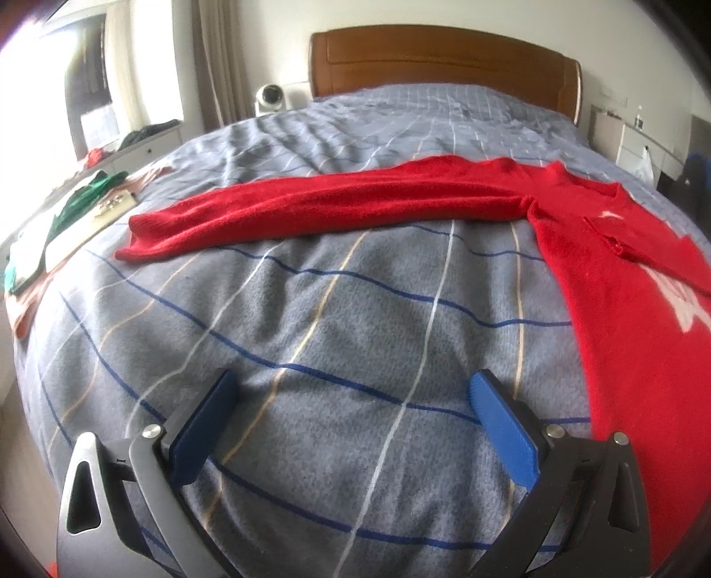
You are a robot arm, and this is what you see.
please estimate depth for the long sleeve at 338,205
~155 millimetres.

Which one is closer up, point 446,172 or point 407,121?
Point 446,172.

How far does the camera sit from point 163,273?
~134 millimetres.

Does the camera see point 365,90 from a shorter distance than point 193,403? Return a boolean.
False

Along the viewing direction, how far away is point 404,316?
~106 millimetres.

What's the distance to point 160,319 from the camera position?
~107 millimetres.

If I drew a straight line from the long sleeve at 338,205 to point 160,319, how long would it be?
~116 millimetres.

